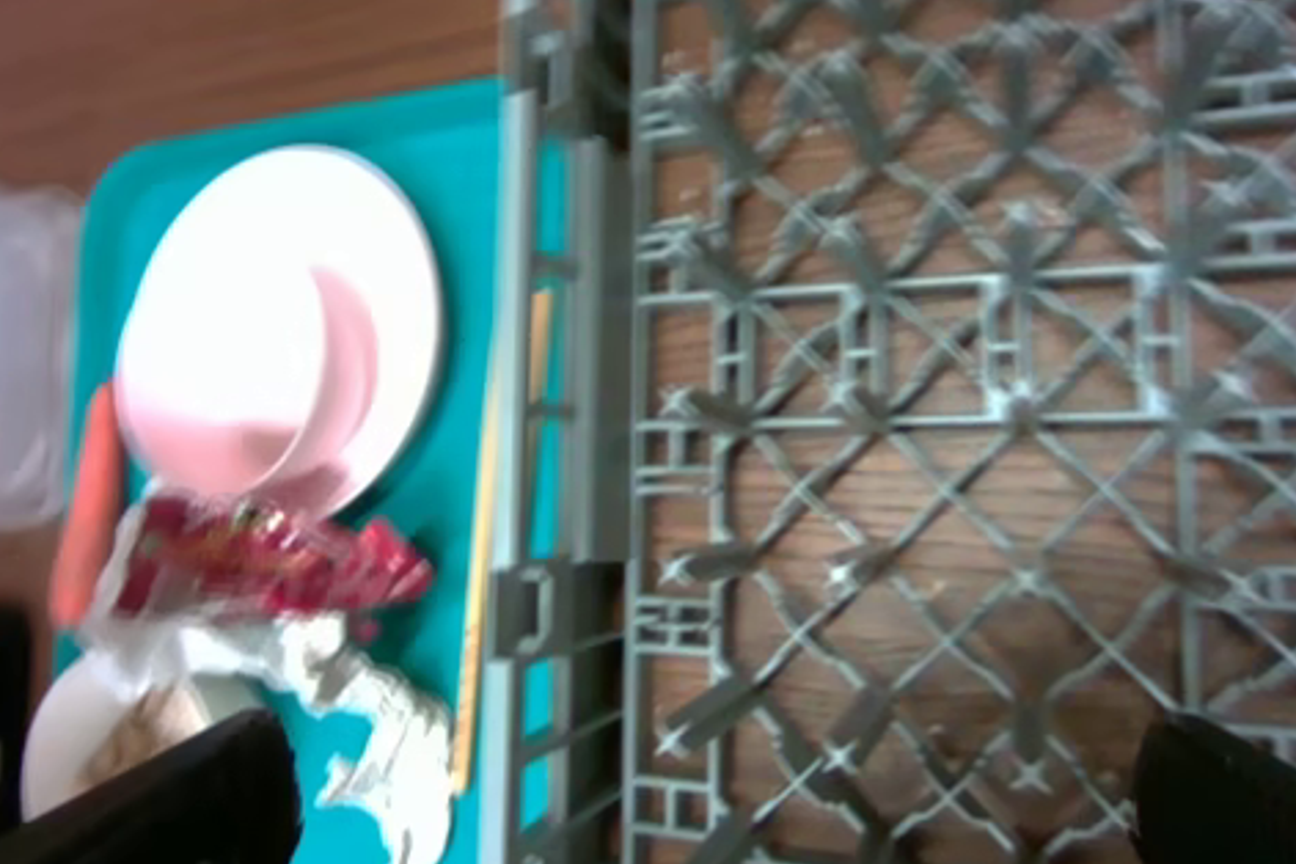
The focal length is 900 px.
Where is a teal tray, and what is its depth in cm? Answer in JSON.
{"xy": [422, 133], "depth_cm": 43.3}
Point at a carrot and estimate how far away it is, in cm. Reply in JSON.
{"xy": [83, 543], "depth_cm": 45.1}
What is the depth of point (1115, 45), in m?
0.323
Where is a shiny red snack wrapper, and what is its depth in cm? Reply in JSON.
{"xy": [232, 559], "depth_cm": 39.4}
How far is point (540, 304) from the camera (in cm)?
34.2
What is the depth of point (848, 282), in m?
0.348
